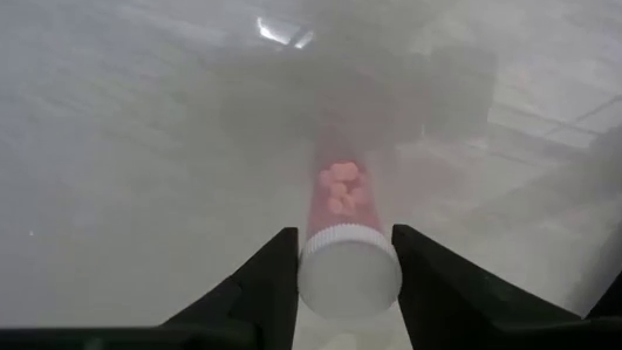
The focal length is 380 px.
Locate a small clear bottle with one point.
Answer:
[343,226]

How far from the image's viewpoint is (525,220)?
15.4 centimetres

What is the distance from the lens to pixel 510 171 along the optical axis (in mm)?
145

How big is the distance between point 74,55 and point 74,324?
151 mm

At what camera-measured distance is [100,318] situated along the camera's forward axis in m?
0.206

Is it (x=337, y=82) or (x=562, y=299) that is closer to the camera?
(x=337, y=82)

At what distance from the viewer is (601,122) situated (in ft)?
0.440

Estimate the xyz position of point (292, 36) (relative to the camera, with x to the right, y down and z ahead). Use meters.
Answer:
(-0.006, -0.048, 0.133)

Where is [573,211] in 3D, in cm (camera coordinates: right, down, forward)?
(10.6, 1.5, 15.0)

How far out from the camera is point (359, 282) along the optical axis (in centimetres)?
8.5

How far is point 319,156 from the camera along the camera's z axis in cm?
15.1

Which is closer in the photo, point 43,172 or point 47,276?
point 43,172

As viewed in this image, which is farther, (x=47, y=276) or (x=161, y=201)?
(x=47, y=276)

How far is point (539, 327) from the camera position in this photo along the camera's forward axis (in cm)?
5.2

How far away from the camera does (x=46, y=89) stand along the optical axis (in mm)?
151

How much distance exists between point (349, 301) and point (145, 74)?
11.3cm

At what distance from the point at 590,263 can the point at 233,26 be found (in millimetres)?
176
